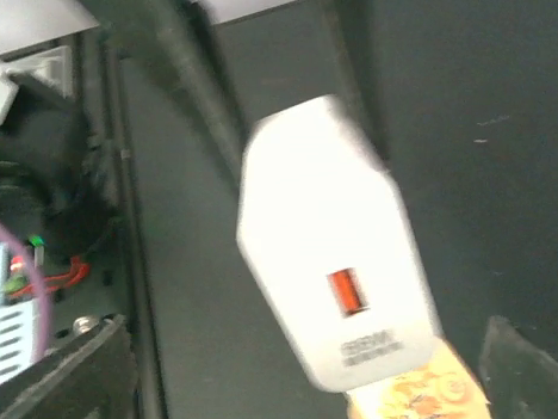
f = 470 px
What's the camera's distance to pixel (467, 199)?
Roughly 0.377 m.
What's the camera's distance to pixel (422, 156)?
Roughly 0.407 m.
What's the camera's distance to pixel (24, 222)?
Roughly 0.337 m.
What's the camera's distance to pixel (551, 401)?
Roughly 0.067 m.
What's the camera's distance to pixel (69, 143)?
Roughly 0.319 m.
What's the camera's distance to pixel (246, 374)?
Roughly 0.335 m.
